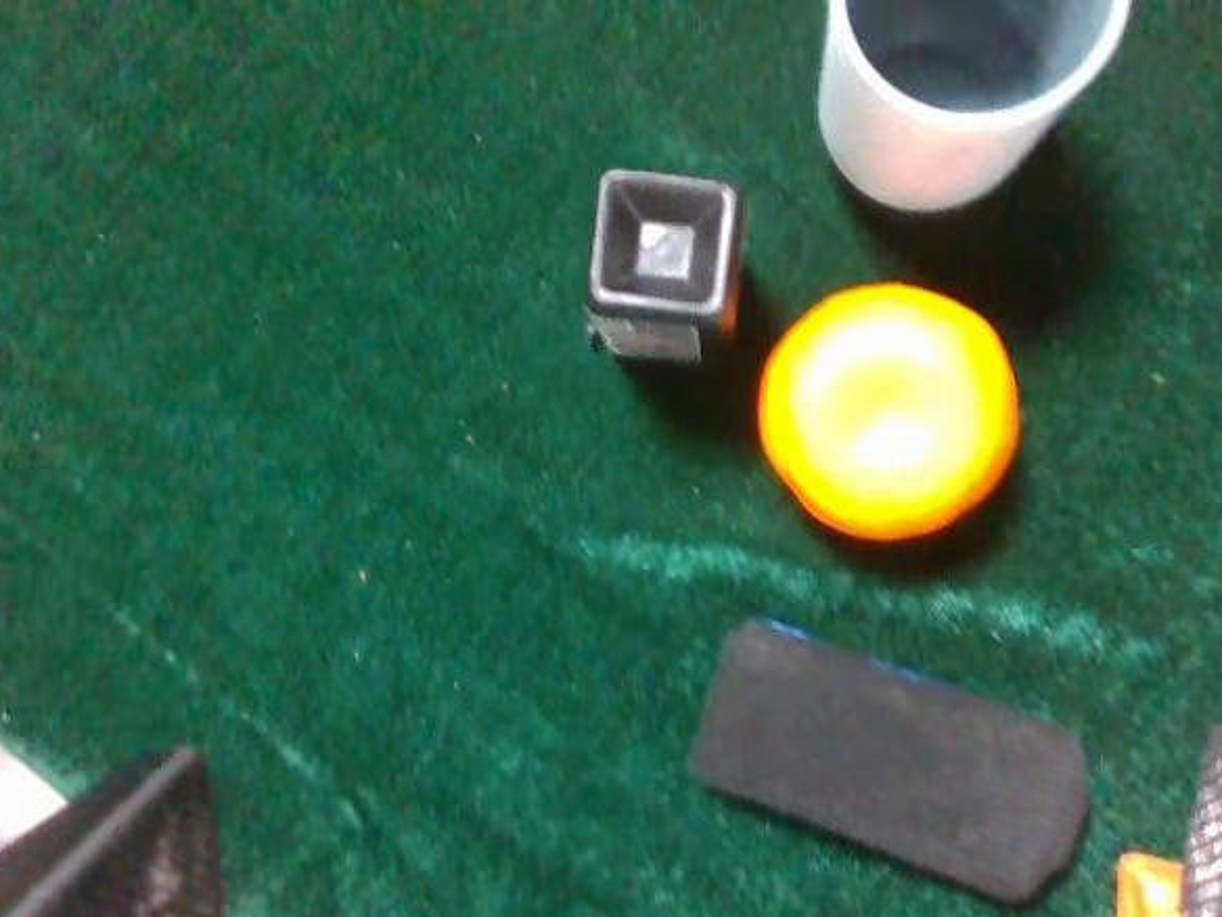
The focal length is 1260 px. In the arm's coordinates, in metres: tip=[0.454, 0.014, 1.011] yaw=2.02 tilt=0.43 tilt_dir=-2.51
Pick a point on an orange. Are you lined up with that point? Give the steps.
Orange: pixel (890, 423)
Spot straight below the gripper: (737, 635)
Error right in the image ≈ 0.044 m
Error up in the image ≈ 0.062 m
Image right, in the arm's axes = (cos(yaw), sin(yaw)) = (cos(2.02), sin(2.02)) = (-0.434, 0.901)
Image up, in the arm's axes = (-sin(yaw), cos(yaw)) = (-0.901, -0.434)
Move = error right × image right + error up × image up = 0.044 × (-0.434, 0.901) + 0.062 × (-0.901, -0.434) = (-0.075, 0.013) m
Target = tip + move = (0.454, 0.014) + (-0.075, 0.013) = (0.379, 0.027) m
Distance to move = √((-0.075)² + 0.013²) = 0.076 m
Lined up (within 0.02 m)? 0.076 ≥ 0.02, so no
